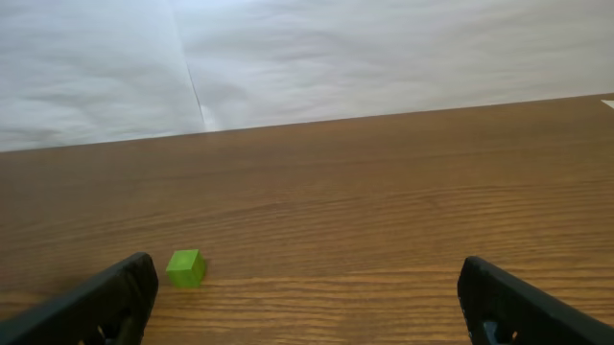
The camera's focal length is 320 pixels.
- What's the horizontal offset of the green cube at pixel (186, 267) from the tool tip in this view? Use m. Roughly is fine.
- Left by 0.12 m
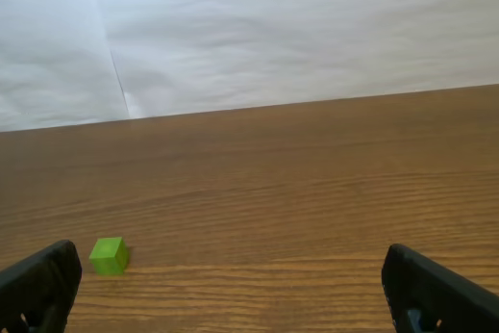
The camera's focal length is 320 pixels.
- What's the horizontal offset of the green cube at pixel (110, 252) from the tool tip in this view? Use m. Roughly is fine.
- Left by 0.12 m
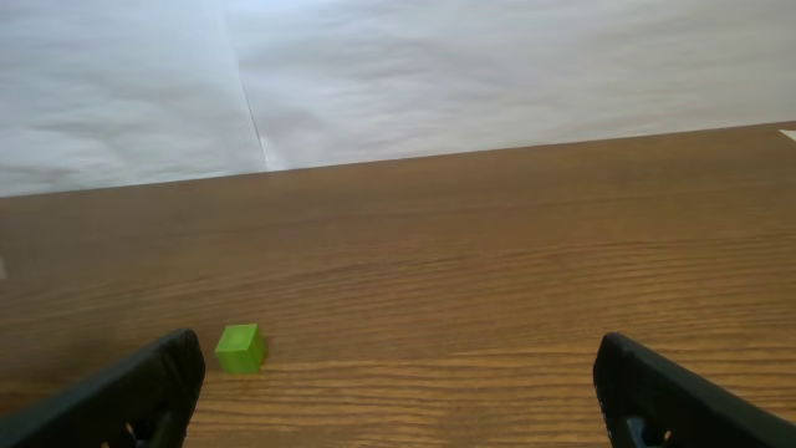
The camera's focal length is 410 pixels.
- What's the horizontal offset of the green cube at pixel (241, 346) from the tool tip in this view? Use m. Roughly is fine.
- Left by 0.12 m
